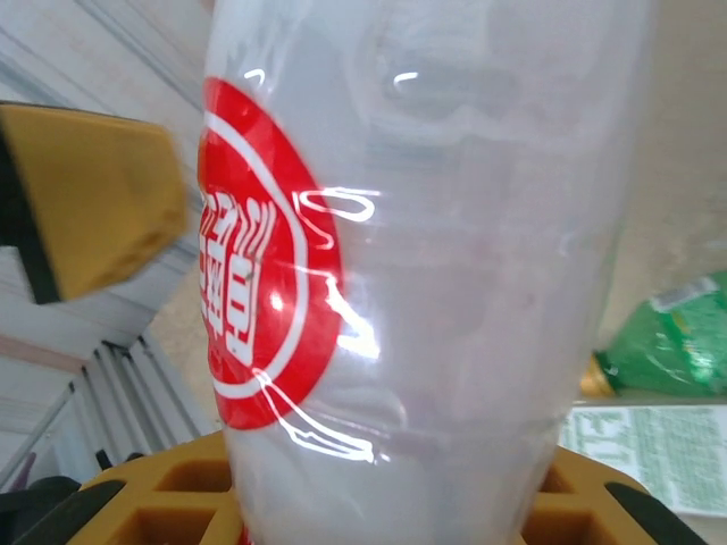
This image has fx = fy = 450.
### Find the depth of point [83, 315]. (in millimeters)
Maybe 627 millimeters.

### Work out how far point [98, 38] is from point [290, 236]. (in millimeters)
roughly 595 millimeters

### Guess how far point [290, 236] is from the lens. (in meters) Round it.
Depth: 0.06 meters.

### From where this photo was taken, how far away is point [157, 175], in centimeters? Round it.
That's 11 centimeters.

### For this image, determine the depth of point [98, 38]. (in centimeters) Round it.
Maybe 51 centimeters.

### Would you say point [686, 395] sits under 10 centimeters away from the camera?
No.

